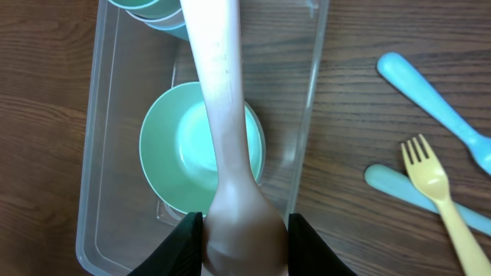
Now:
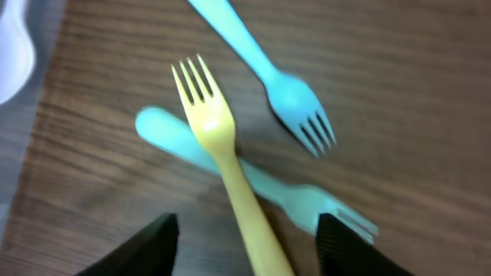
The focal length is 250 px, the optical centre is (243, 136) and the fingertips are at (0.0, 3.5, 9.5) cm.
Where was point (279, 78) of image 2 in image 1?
[482, 141]
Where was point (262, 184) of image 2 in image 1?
[473, 219]
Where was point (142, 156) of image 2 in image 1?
[367, 195]
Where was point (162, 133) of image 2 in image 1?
[386, 182]
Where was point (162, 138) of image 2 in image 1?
[387, 186]
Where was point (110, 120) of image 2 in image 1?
[342, 173]
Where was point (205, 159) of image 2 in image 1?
[423, 201]
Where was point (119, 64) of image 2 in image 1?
[345, 135]
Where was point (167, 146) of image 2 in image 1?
[390, 191]
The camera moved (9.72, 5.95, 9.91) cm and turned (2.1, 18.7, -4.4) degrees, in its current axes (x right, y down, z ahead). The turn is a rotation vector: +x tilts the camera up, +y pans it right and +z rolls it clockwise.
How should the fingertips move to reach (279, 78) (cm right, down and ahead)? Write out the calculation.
Match in image 1: (482, 141)
Lens distortion: small
Corrected for the turn = (482, 141) rotated by (-2.1, -18.7, 4.4) degrees = (359, 160)
Parallax in y = 160 - 78 = 82 px
Pixels from centre = 160 - 136 = 24 px
Depth = (focal length * move down - pixels from centre * move ahead) / parallax = (250 * 5.95 - 24 * 9.91) / 82 = (1487.5 - 237.84) / 82 = 1249.66 / 82 = 15.2 cm
Right of the camera = (x - centre x) * depth / focal length = (279 - 243) * 15.2 / 250 = 2.2 cm
Down from the camera = (y - centre y) * depth / focal length = (78 - 136) * 15.2 / 250 = -3.5 cm
Offset = (right, down, depth) - fingertips = (2.2, -3.5, 15.2) - (0.0, 3.5, 9.5) = (2.2, -7.0, 5.7) cm
Between the fingers? no
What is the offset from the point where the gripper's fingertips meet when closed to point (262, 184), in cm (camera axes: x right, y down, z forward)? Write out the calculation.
Match in image 1: (473, 219)
Lens distortion: small
Corrected for the turn = (473, 219) rotated by (-2.1, -18.7, 4.4) degrees = (350, 224)
Parallax in x = 350 - 262 = 88 px
Pixels from centre = 350 - 243 = 107 px
Depth = (focal length * move right - pixels from centre * move ahead) / parallax = (250 * 9.72 - 107 * 9.91) / 88 = (2430 - 1060.37) / 88 = 1369.63 / 88 = 15.6 cm
Right of the camera = (x - centre x) * depth / focal length = (262 - 243) * 15.6 / 250 = 1.2 cm
Down from the camera = (y - centre y) * depth / focal length = (184 - 136) * 15.6 / 250 = 3.0 cm
Offset = (right, down, depth) - fingertips = (1.2, 3.0, 15.6) - (0.0, 3.5, 9.5) = (1.2, -0.5, 6.1) cm
Between the fingers? no
